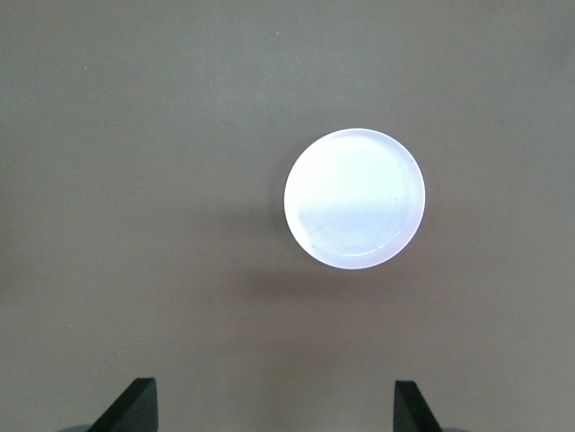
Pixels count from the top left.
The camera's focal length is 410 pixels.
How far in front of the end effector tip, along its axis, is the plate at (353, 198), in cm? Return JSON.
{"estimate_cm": 39.3}

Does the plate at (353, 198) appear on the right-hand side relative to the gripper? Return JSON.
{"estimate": true}

